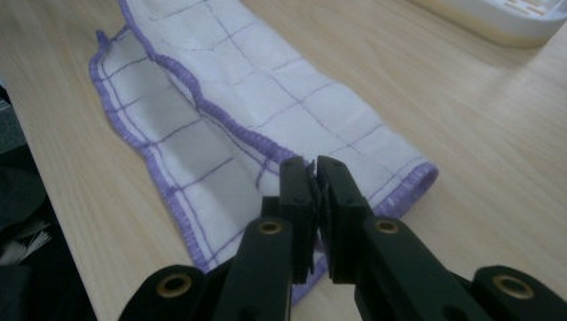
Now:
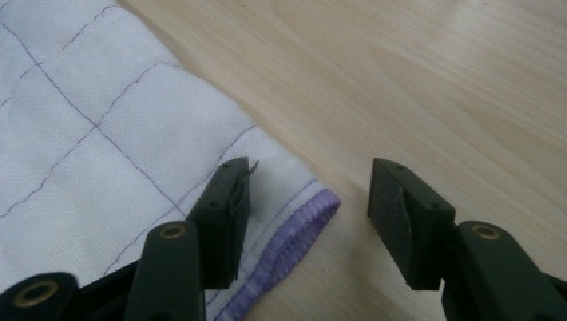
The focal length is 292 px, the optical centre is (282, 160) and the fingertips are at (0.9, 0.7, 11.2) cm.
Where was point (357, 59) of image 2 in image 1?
[438, 105]
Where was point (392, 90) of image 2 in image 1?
[462, 127]
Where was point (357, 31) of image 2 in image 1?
[439, 87]
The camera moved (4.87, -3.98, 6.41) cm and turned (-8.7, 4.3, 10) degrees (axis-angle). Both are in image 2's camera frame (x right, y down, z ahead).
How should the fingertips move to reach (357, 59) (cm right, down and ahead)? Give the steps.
Match in image 1: (438, 105)
Lens distortion: small
With the camera's turn undone = (438, 105) rotated by (8.7, -4.3, -10) degrees = (402, 35)
Disparity in x = 402 - 357 = 45 px
Pixels from centre = 402 - 282 = 120 px
Depth = (focal length · move right - pixels from centre · move ahead) / disparity = (292 · 4.87 - 120 · 6.41) / 45 = (1422.04 - 769.2) / 45 = 652.84 / 45 = 14.5 cm
Right of the camera = (x - centre x) · depth / focal length = (357 - 282) · 14.5 / 292 = 3.7 cm
Down from the camera = (y - centre y) · depth / focal length = (59 - 160) · 14.5 / 292 = -5.0 cm
Offset = (right, down, depth) - fingertips = (3.7, -5.0, 14.5) - (0.9, 0.7, 11.2) = (2.8, -5.7, 3.3) cm
Between the fingers? no
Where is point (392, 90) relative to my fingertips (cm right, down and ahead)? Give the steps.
Match in image 1: (462, 127)
Lens distortion: small
With the camera's turn undone = (462, 127) rotated by (8.7, -4.3, -10) degrees = (427, 54)
Disparity in y = 54 - 90 = -36 px
Pixels from centre = 54 - 160 = -106 px
Depth = (focal length · move down - pixels from centre · move ahead) / disparity = (292 · (-3.98) - (-106) · 6.41) / (-36) = (-1162.16 - (-679.46)) / (-36) = -482.7 / (-36) = 13.4 cm
Right of the camera = (x - centre x) · depth / focal length = (392 - 282) · 13.4 / 292 = 5.0 cm
Down from the camera = (y - centre y) · depth / focal length = (90 - 160) · 13.4 / 292 = -3.2 cm
Offset = (right, down, depth) - fingertips = (5.0, -3.2, 13.4) - (0.9, 0.7, 11.2) = (4.1, -3.9, 2.2) cm
Between the fingers? no
